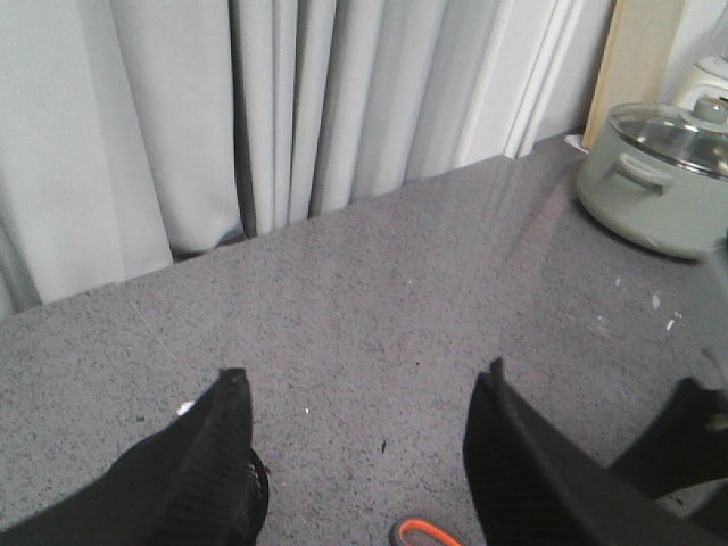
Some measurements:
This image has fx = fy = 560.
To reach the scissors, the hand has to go right.
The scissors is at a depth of 16.1 inches.
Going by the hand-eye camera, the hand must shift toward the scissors down.
